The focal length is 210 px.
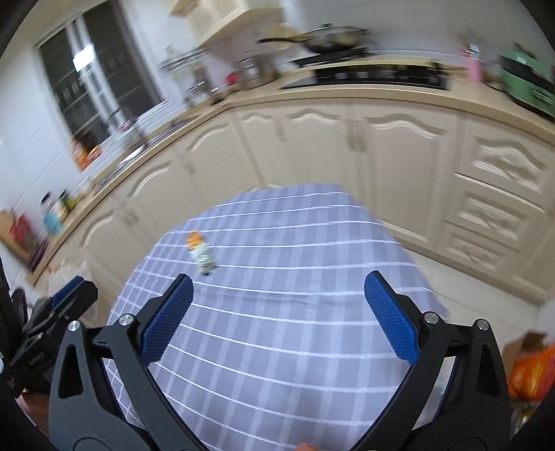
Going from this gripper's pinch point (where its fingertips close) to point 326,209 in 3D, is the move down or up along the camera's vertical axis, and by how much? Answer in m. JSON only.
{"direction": "up", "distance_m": 0.044}

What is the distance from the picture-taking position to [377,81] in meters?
0.61

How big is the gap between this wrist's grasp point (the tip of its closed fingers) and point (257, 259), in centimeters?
19.6

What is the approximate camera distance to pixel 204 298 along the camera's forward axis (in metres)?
0.29

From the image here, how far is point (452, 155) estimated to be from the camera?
0.50 meters

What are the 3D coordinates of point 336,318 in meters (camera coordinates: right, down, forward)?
(0.064, 0.118, 0.216)

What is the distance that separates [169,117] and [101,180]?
0.74m

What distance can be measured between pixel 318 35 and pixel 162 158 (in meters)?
1.00

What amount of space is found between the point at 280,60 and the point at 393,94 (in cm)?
115.8

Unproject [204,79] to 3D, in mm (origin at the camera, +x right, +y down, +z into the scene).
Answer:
(-635, -1140, 1468)

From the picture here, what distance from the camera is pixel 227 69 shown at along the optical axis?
1576 mm

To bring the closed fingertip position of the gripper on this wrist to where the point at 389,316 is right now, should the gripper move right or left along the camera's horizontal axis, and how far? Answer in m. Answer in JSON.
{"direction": "right", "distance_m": 0.050}

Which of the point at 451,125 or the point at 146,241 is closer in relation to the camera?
the point at 451,125

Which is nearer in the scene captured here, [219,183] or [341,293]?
[341,293]

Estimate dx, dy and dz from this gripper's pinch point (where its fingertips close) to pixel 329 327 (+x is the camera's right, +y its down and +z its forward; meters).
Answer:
(0.054, 0.090, 0.082)

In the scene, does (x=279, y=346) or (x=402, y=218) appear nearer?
(x=279, y=346)

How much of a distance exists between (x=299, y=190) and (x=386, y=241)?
19.8 cm

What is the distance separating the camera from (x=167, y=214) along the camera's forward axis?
44.74 inches

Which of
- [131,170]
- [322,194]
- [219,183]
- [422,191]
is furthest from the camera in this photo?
[219,183]

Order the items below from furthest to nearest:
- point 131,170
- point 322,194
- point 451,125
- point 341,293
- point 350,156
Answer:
point 131,170
point 350,156
point 451,125
point 322,194
point 341,293

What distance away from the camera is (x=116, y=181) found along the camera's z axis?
2.870 ft

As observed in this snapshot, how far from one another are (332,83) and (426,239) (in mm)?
791

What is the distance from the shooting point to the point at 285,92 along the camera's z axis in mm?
836

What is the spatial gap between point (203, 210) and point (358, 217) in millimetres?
1161

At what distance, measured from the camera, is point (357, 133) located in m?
0.74

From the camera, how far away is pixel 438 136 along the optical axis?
0.50 m

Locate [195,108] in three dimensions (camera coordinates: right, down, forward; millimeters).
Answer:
(-690, -873, 1523)
